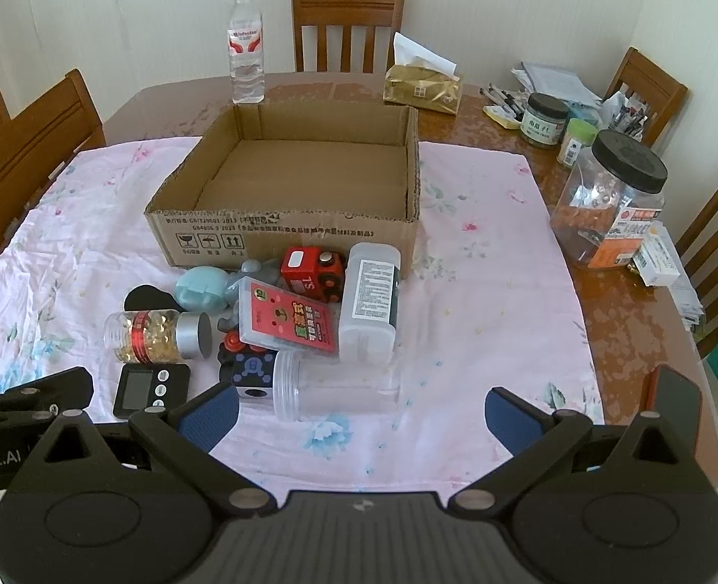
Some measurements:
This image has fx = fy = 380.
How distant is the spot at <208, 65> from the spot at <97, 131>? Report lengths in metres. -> 0.856
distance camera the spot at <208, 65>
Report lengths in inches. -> 48.5
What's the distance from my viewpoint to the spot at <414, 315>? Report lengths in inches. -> 13.5
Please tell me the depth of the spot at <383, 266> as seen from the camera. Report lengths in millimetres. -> 296
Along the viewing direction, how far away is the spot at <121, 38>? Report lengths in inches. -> 42.5
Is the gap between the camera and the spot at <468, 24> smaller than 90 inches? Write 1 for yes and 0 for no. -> 1
